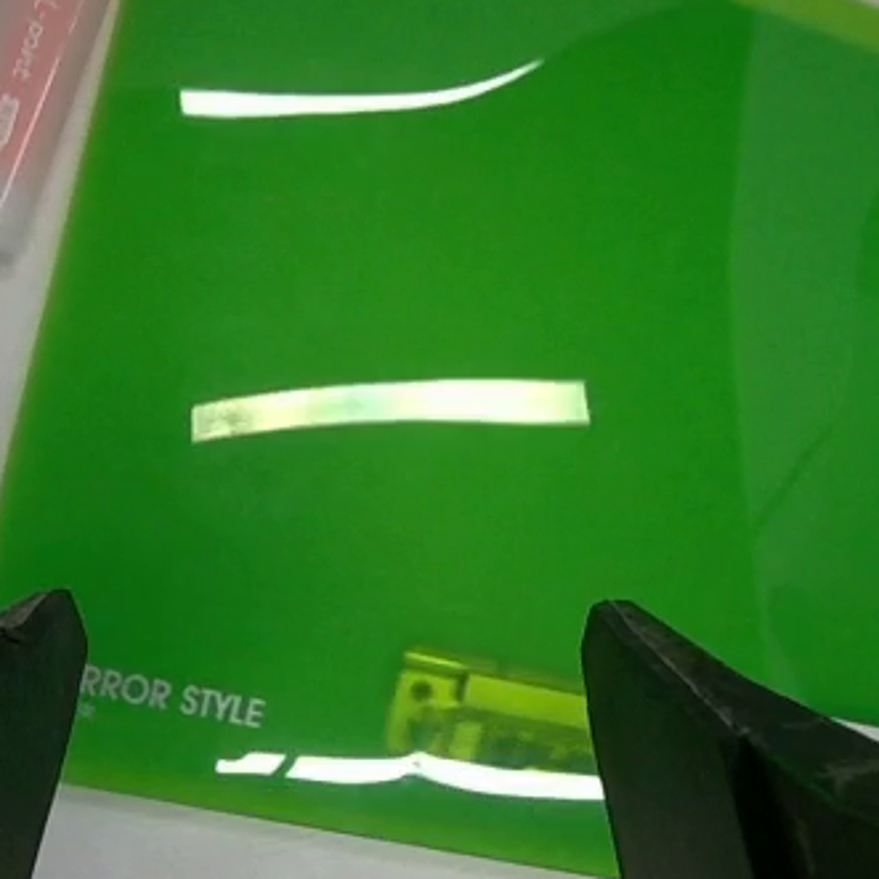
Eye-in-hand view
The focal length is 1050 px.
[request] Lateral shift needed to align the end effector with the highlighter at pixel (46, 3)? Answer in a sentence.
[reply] For the fingers to line up with the highlighter at pixel (46, 3), the hand should shift 6.8 centimeters to the left.
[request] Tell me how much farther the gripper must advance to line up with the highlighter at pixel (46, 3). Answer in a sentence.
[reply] Along the tool axis, the highlighter at pixel (46, 3) sits beyond the tool tip by 15.4 centimeters.
